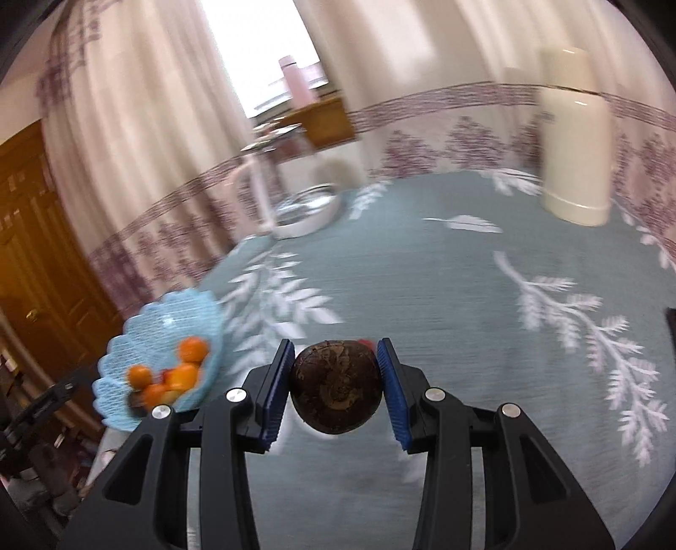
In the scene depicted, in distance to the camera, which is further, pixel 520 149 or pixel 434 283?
pixel 520 149

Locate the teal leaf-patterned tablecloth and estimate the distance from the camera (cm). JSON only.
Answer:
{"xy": [444, 296], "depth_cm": 23.9}

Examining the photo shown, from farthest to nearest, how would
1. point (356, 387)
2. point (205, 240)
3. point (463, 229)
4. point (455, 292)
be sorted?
point (205, 240) > point (463, 229) > point (455, 292) > point (356, 387)

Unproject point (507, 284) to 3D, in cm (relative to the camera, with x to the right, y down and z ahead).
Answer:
(16.8, 0.5, 21.5)

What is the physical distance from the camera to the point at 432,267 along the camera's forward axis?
0.276 meters

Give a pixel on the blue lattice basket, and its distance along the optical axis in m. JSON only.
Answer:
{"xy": [169, 339], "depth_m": 0.319}

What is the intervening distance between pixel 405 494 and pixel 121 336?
1.309ft

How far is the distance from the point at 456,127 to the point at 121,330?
6.848ft

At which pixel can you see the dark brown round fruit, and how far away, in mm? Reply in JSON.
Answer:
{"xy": [336, 387], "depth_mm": 99}

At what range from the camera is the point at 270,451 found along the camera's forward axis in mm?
174

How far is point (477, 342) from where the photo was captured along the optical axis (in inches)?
7.41

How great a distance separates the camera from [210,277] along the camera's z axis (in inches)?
17.74

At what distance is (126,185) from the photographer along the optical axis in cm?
76.3

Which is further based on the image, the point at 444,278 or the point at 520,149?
the point at 520,149

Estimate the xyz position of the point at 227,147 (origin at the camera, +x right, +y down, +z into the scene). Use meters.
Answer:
(-0.288, -0.351, 0.590)

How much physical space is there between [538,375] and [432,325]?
107 mm

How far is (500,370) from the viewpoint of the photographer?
16.1 cm

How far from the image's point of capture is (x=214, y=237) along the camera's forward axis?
78.1 cm

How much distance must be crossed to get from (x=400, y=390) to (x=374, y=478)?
11.1 centimetres

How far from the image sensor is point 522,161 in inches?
16.15
